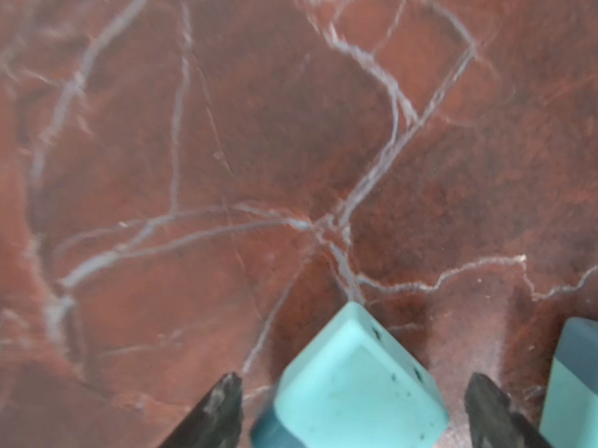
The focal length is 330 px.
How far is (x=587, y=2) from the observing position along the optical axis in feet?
0.30

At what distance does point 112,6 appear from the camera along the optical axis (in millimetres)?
121

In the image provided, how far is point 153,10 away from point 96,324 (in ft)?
0.35

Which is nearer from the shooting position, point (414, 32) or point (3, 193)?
point (414, 32)

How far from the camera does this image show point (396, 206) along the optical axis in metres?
0.11

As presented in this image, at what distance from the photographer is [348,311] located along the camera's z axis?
0.10 meters

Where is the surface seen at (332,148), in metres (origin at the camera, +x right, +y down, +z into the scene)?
(0.012, -0.025, 0.112)

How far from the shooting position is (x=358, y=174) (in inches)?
4.39

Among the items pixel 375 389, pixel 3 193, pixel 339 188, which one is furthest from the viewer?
pixel 3 193

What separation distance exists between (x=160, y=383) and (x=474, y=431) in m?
0.11

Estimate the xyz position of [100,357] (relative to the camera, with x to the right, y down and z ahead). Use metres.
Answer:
(-0.069, 0.044, 0.134)

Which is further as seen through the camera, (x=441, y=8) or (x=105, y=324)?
(x=105, y=324)

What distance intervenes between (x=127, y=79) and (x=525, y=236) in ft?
0.48

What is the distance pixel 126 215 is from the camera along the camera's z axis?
0.418 ft

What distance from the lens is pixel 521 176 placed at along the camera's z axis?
0.10 meters

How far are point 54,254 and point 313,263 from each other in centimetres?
9.3

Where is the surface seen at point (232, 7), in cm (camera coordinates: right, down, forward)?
(-2.2, -7.0, 11.4)

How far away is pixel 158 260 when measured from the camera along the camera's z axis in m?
0.13

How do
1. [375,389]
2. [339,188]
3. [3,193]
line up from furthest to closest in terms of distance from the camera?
1. [3,193]
2. [339,188]
3. [375,389]

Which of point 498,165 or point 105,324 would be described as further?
point 105,324

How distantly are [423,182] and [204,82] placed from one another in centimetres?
8.3

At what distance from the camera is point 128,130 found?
0.12m

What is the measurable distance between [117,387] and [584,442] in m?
0.15
